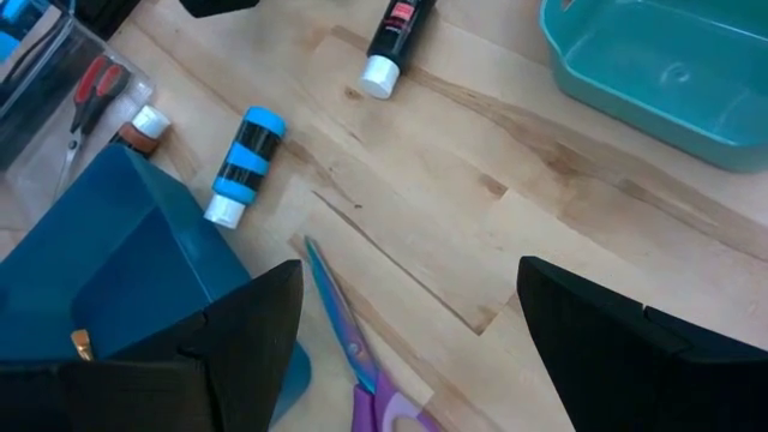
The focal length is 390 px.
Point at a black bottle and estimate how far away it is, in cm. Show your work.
Pixel: (399, 31)
Endpoints: (374, 35), (411, 51)
Size in pixels = sqrt((411 - 374)^2 + (51 - 35)^2) = 40 px
Actual size ≈ 3.1 cm
Depth = focal length * actual size / size in pixels = 390 * 3.1 / 40 = 30.2 cm
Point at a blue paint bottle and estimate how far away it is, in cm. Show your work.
Pixel: (257, 139)
Endpoints: (220, 223), (269, 111)
Size in pixels = sqrt((269 - 220)^2 + (223 - 111)^2) = 122 px
Actual size ≈ 9.9 cm
Depth = focal length * actual size / size in pixels = 390 * 9.9 / 122 = 31.6 cm
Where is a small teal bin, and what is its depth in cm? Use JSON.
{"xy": [660, 60], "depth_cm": 24.6}
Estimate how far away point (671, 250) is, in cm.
21.7
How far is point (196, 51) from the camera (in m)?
0.42
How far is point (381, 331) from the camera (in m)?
0.26
